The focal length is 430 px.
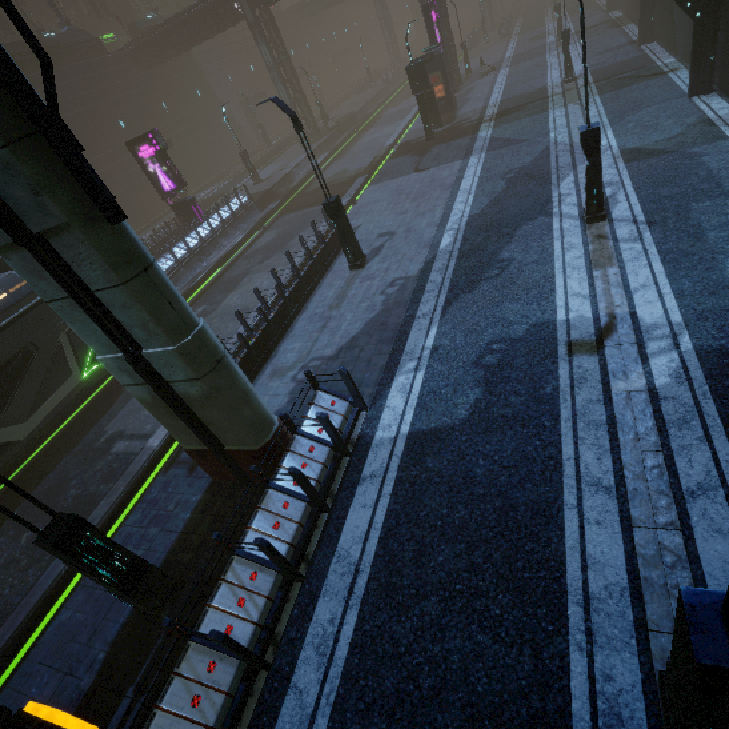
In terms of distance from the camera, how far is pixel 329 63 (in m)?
71.0

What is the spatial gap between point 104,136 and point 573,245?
39968mm

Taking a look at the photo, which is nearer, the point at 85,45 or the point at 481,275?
the point at 481,275

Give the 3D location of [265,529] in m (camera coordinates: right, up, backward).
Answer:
(-1.62, -2.75, -7.23)

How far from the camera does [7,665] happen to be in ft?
29.4

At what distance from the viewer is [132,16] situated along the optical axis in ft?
144

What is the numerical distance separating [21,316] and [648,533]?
57.5 feet

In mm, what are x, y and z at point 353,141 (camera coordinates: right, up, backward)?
(-878, 20285, -38523)

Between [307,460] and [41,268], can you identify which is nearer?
[41,268]

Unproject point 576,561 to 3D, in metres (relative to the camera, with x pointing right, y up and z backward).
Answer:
(2.84, -2.62, -5.62)

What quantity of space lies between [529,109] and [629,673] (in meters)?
25.1

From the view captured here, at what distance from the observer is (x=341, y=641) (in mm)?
6033

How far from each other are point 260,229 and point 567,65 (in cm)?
1979

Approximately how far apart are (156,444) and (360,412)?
21.1 feet

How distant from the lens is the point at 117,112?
122ft

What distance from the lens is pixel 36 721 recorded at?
19.1 ft

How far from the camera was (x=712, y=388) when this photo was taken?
6674mm

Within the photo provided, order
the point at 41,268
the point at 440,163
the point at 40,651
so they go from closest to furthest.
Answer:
the point at 41,268 < the point at 40,651 < the point at 440,163

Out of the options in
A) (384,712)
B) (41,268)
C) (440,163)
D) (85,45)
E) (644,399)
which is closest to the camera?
(384,712)

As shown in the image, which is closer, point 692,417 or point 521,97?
point 692,417

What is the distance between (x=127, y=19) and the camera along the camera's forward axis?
43217 millimetres

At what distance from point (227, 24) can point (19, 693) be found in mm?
43117

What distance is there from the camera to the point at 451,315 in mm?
10871
